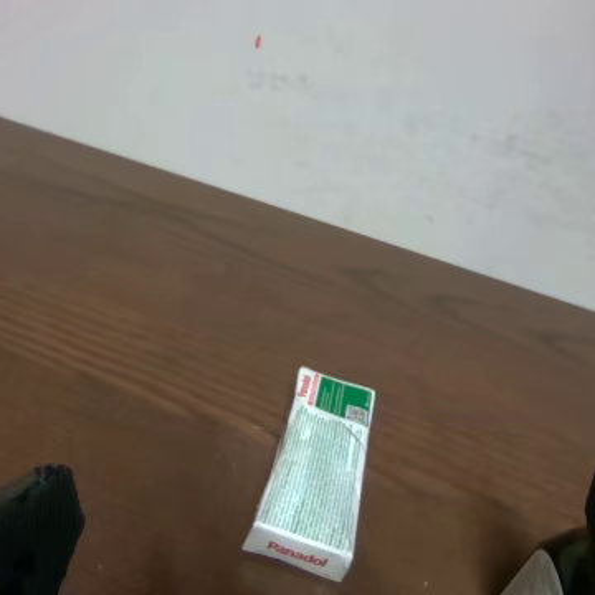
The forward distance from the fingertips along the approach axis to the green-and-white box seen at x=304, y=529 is 11 centimeters.
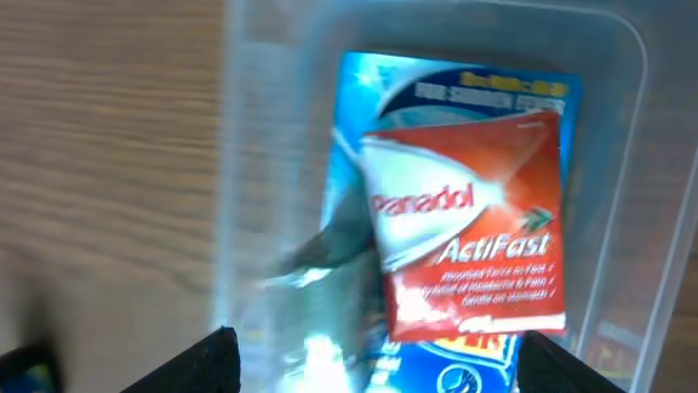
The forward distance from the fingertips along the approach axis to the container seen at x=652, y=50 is 13 centimeters.
